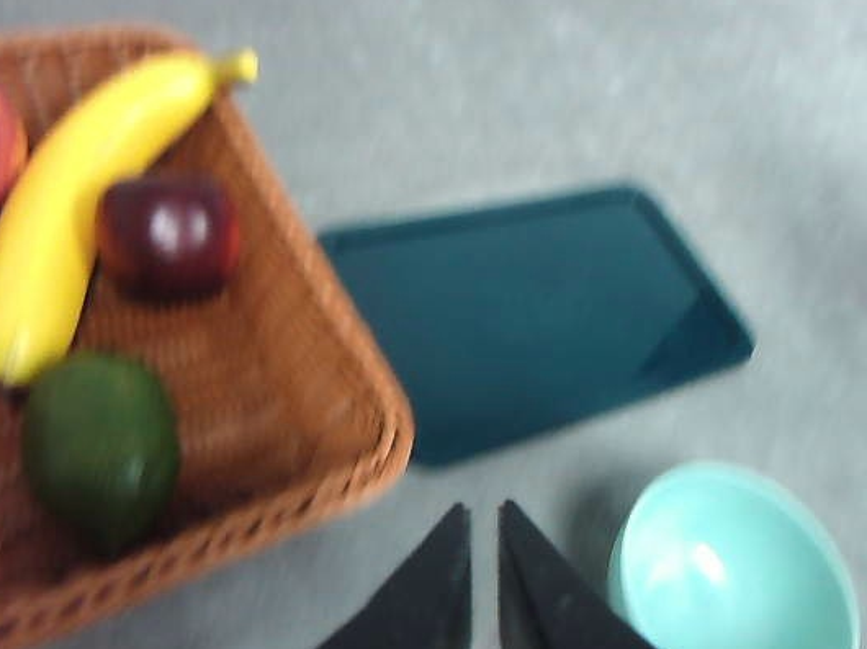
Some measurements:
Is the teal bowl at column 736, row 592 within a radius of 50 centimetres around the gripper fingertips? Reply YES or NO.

YES.

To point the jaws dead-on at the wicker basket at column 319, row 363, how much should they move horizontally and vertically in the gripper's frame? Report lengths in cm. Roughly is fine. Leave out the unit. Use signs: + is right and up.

-8, -6

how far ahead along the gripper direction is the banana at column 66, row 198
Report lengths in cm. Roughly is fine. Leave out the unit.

24

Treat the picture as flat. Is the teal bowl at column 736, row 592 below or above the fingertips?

Below.

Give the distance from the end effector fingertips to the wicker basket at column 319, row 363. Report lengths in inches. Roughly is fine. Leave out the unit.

9

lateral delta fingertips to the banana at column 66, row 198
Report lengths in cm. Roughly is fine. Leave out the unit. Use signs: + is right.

-19

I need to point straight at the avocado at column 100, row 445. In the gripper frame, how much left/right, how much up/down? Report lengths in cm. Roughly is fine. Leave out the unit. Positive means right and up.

-15, -6

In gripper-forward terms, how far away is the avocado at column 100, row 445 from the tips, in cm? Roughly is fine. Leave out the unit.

15

